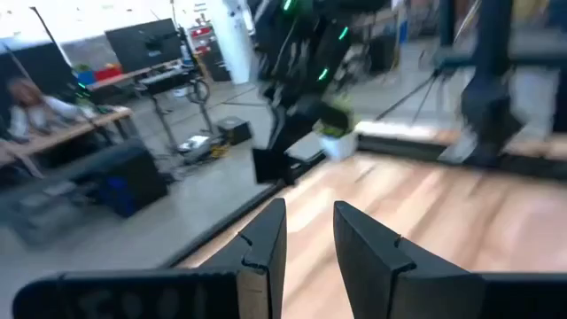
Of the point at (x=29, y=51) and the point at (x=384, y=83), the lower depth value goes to the point at (x=29, y=51).
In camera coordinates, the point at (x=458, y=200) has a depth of 0.52m.
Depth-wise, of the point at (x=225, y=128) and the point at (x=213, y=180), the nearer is the point at (x=213, y=180).
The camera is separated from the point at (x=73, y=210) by 3.04m.
